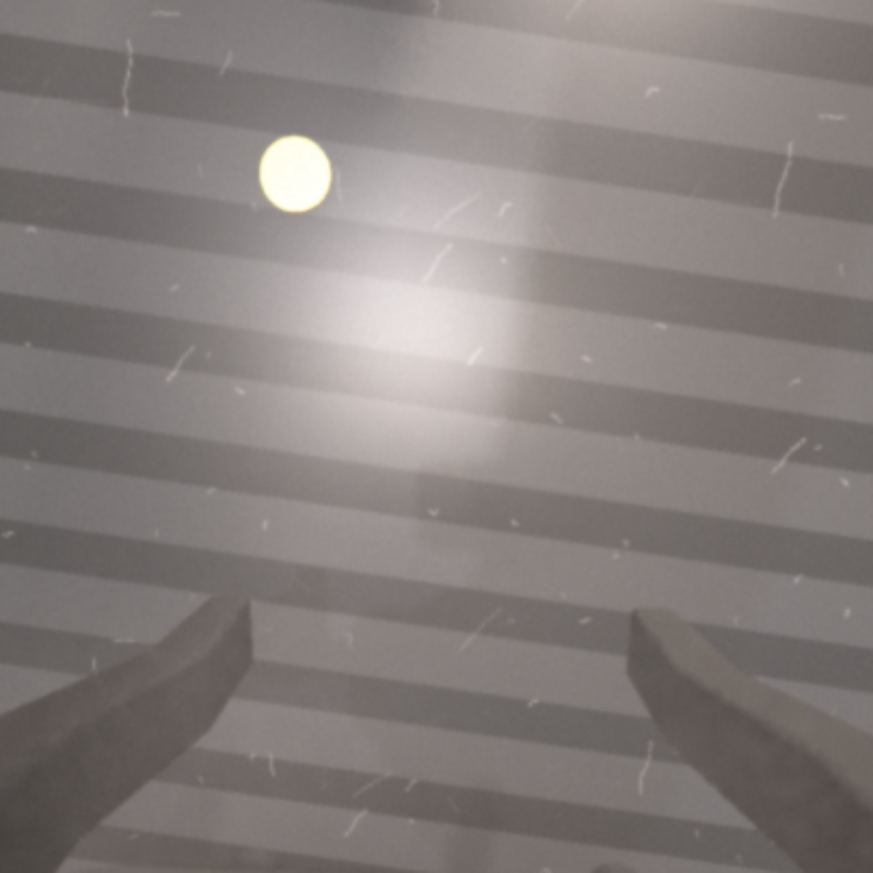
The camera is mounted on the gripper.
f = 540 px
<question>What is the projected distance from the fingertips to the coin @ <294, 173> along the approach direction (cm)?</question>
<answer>around 6.7 centimetres</answer>
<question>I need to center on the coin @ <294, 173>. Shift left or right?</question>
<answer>left</answer>
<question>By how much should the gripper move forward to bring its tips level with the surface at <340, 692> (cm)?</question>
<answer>around 6.3 centimetres</answer>
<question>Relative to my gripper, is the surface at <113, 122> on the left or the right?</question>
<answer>left</answer>
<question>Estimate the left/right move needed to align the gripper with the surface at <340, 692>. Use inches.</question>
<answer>1.4 inches left</answer>
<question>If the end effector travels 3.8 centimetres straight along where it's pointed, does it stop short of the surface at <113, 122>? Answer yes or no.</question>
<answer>yes</answer>
